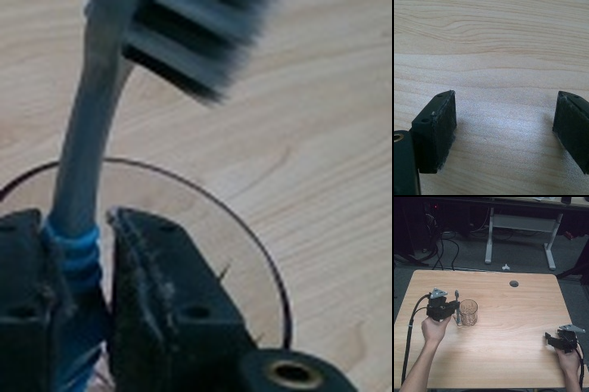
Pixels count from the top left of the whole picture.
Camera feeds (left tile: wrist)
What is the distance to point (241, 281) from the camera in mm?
186

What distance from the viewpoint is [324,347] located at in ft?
0.994

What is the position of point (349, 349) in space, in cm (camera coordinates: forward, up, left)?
(30.7, -6.5, -6.2)

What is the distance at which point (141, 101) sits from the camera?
1.209 ft

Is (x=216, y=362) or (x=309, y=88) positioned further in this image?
(x=309, y=88)

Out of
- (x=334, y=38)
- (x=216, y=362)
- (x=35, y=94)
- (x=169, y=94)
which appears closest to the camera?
(x=216, y=362)

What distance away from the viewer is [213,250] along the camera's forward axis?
19.1 cm

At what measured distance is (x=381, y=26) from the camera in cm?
51.7

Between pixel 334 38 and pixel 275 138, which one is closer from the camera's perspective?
pixel 275 138

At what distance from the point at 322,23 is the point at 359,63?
1.64 inches

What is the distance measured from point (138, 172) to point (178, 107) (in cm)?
19.7

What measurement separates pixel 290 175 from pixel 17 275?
0.294m

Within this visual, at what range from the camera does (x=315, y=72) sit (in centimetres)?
44.6

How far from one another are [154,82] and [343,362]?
17.6 centimetres

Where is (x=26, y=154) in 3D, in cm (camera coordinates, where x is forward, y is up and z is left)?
(31.2, 2.0, 7.9)

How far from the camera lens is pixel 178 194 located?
188 millimetres

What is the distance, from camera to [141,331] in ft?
0.283

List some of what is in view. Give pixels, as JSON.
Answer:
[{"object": "toothbrush", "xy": [94, 120]}]
